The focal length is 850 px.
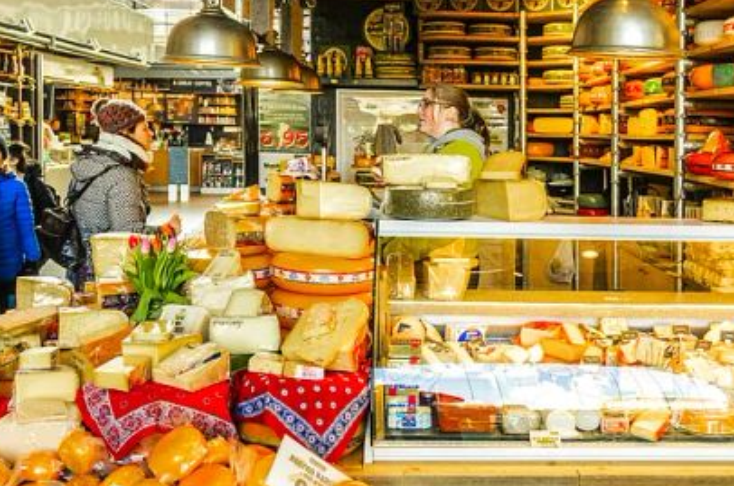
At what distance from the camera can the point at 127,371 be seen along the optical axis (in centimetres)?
231

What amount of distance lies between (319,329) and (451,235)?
0.53 m

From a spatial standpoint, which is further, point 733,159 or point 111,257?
point 733,159

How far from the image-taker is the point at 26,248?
639 centimetres

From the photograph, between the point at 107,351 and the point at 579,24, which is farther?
the point at 579,24

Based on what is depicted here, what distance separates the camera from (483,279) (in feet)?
11.1

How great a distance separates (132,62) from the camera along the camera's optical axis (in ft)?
60.2

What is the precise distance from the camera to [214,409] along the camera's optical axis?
2349 mm

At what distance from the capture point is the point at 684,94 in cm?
498

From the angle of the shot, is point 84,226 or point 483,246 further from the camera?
point 84,226

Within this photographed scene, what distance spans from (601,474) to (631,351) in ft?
1.80

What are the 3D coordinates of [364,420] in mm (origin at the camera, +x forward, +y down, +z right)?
(2561, 517, -3)

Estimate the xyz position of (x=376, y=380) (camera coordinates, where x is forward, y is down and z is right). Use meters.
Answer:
(2.57, 0.40, 0.03)

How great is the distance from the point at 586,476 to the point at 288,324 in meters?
1.04

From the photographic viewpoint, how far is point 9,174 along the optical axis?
20.7 feet

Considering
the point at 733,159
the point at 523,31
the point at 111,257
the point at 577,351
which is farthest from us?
the point at 523,31

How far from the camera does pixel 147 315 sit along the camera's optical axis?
2.75 metres

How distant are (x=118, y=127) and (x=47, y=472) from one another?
10.4 ft

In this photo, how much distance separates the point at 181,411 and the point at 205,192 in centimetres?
1956

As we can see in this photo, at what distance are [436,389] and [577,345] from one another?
1.89 feet

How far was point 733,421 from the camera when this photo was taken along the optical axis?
249 centimetres

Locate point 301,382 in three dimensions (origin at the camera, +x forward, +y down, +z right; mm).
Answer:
(2410, 380, -176)

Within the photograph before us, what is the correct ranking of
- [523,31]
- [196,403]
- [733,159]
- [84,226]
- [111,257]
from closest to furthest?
[196,403] → [111,257] → [733,159] → [84,226] → [523,31]
